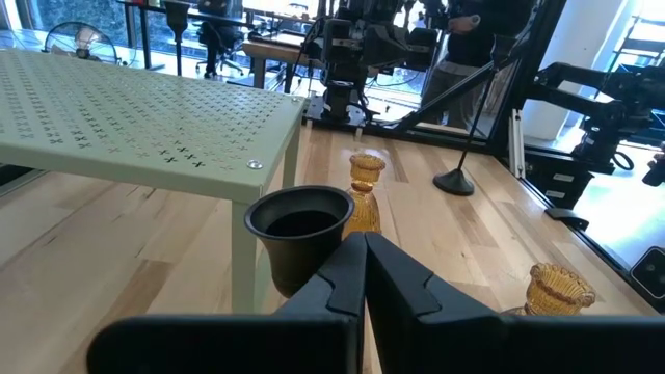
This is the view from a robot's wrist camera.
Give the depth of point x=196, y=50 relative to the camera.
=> 4003 mm
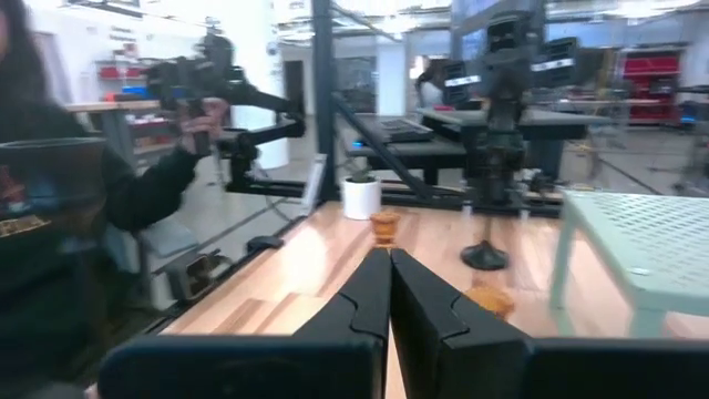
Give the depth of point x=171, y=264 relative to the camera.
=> 424 mm
